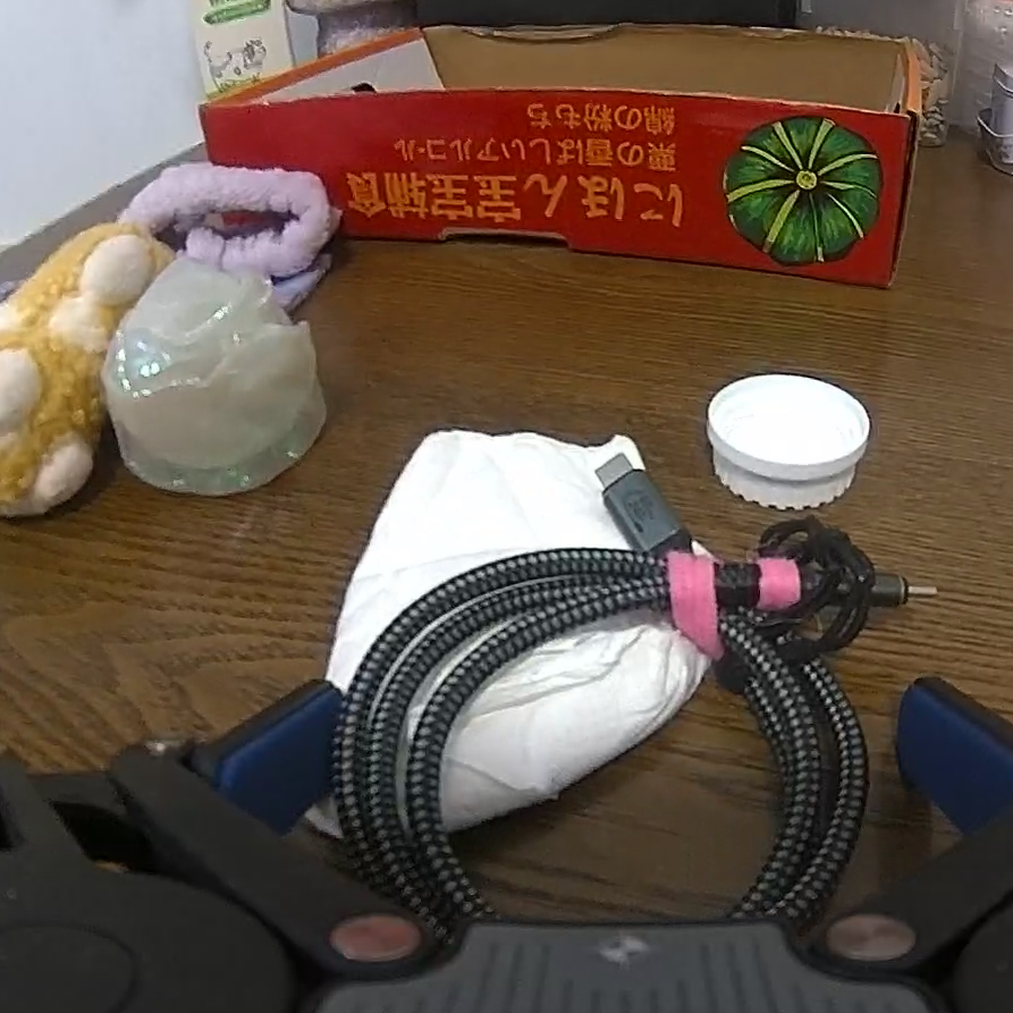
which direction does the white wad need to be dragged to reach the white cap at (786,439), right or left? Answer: right
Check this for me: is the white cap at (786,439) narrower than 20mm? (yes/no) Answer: No
